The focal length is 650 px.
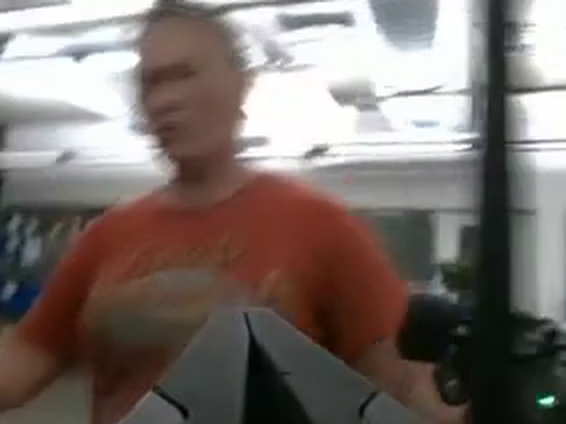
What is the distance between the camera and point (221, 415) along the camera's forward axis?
0.068 metres

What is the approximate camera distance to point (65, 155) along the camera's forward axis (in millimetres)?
4894

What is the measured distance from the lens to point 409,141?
4708 millimetres

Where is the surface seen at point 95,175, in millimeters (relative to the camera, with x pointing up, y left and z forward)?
(291, 1475, 4935)

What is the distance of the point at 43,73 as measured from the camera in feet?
15.373

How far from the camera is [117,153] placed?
4969mm

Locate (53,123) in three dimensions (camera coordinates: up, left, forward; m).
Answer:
(0.700, 1.804, 4.900)

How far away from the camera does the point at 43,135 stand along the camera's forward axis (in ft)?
16.005

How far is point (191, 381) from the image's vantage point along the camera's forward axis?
0.076 m

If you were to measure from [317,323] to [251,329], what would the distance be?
580 mm

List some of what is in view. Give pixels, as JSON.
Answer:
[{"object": "orange shirt", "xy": [205, 287]}]

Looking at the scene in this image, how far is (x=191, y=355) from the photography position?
0.277 feet
